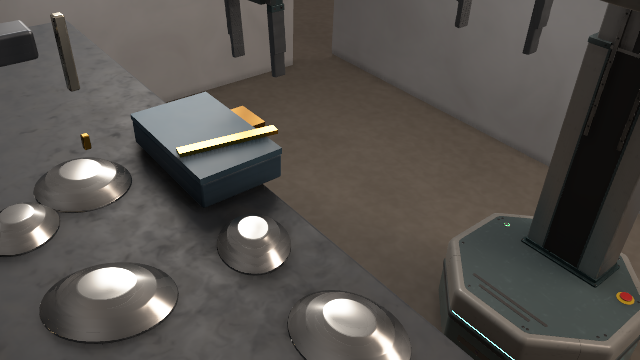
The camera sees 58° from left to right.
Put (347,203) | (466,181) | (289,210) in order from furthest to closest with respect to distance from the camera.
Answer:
(466,181), (347,203), (289,210)

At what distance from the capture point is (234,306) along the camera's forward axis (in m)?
0.793

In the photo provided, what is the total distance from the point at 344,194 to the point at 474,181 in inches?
23.05

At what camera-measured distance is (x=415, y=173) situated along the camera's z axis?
257.9 centimetres

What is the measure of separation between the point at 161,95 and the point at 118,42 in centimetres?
37.0

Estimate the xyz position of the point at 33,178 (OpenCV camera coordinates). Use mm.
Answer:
(-499, -3, 1015)

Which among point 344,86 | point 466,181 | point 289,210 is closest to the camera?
point 289,210

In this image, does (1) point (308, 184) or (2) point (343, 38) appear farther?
(2) point (343, 38)

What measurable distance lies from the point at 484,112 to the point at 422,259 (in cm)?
104.1

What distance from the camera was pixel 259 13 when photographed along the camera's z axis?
3140 millimetres

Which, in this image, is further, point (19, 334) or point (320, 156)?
point (320, 156)

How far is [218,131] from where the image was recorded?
41.21 inches

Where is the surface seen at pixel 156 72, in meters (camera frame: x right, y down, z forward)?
(-0.817, -0.537, 2.914)

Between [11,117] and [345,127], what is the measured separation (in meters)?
1.867

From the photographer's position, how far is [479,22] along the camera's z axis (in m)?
2.689

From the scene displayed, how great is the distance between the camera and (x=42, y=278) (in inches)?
32.38

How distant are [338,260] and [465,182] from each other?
1772 mm

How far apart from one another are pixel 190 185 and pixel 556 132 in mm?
2049

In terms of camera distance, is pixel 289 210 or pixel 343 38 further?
pixel 343 38

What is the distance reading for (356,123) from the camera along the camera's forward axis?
292.2 cm

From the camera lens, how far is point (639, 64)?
136.9cm

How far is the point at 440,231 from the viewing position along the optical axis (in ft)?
7.416

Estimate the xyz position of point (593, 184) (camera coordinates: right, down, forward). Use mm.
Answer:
(738, 12, 1573)
